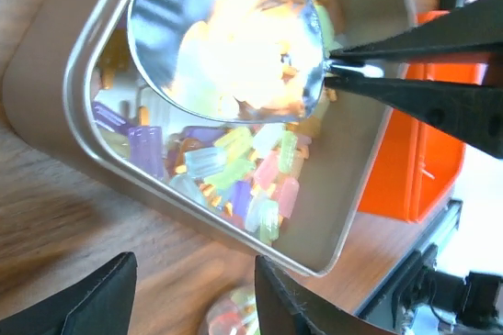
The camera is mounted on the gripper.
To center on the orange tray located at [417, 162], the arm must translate right.
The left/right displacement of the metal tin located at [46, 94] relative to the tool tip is 3.8 centimeters left.
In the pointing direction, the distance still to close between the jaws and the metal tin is 0.8 centimeters.
